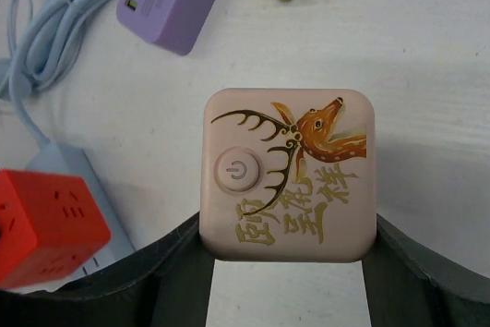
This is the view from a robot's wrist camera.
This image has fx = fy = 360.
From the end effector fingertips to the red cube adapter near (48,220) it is 17.0 centimeters.
